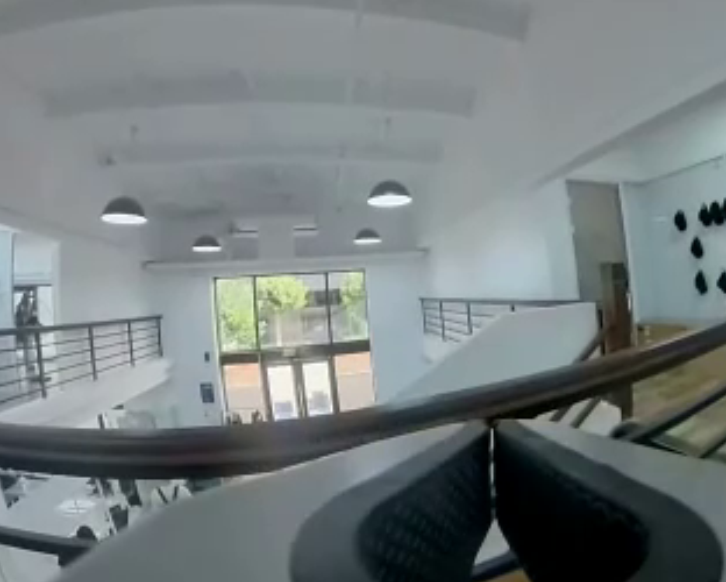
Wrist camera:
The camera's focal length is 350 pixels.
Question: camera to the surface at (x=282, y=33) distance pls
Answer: 2.99 meters

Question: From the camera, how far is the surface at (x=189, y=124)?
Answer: 4.47 meters

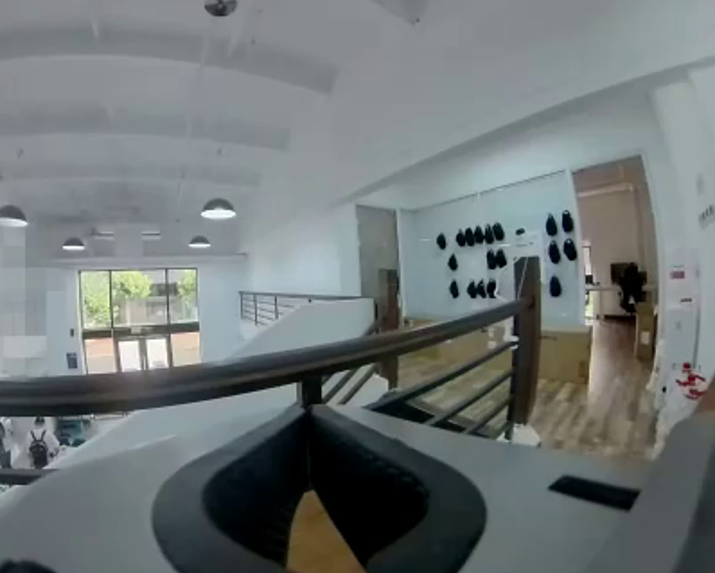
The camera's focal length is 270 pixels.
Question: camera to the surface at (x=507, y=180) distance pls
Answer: 3.23 meters

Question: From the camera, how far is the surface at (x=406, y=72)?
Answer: 2.13 meters

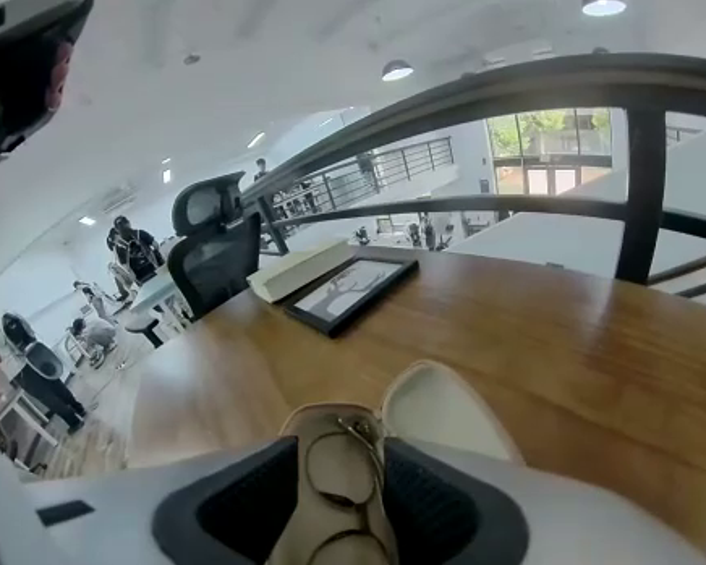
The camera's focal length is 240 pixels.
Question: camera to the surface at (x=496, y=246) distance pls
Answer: 1.82 meters

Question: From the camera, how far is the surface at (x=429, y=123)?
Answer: 0.44 meters

